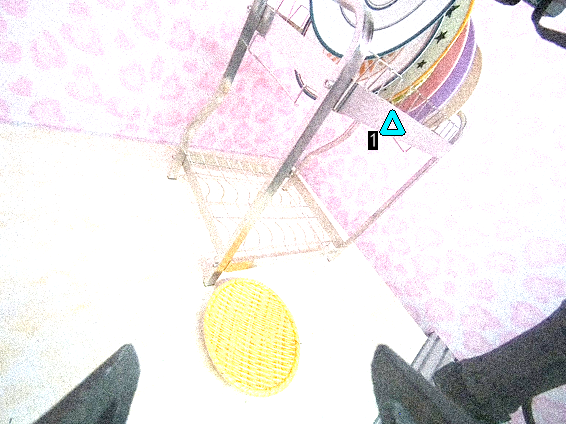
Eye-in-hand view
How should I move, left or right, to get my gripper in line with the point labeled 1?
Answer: right
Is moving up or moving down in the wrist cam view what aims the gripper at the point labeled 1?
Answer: up
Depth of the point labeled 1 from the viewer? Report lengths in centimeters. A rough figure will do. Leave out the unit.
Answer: 32
